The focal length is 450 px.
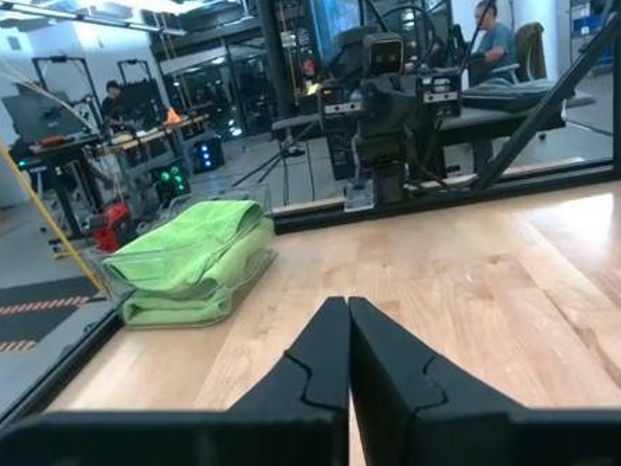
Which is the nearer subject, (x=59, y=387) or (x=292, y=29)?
(x=59, y=387)

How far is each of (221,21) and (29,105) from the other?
2028 millimetres

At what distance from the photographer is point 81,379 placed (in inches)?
18.22

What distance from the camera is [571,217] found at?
587mm

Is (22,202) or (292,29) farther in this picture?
(22,202)

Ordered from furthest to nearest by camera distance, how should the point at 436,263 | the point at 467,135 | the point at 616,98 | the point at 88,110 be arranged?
the point at 88,110 > the point at 467,135 > the point at 616,98 > the point at 436,263

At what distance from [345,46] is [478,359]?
44.6 centimetres

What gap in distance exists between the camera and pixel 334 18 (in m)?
1.28

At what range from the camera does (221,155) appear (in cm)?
456.0

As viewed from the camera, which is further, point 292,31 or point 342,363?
point 292,31

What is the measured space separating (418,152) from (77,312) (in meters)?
2.52

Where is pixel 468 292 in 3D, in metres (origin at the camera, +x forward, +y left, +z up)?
(0.465, -0.164, -0.062)

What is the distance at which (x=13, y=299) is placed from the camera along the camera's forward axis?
3.08 meters

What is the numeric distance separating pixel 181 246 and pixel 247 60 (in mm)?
4516

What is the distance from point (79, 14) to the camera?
4485 mm

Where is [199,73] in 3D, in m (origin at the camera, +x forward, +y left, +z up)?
(4.692, 1.157, 1.662)

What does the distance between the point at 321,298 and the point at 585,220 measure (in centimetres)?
35.0

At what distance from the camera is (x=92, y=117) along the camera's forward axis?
13.572 feet

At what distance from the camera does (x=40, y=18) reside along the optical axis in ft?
14.79

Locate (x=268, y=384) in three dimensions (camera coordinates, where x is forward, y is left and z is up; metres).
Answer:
(0.064, 0.006, -0.022)

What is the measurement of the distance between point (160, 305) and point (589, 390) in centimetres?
44.5

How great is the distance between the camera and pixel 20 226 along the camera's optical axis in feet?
16.77

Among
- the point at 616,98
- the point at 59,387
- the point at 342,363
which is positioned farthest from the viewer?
the point at 616,98
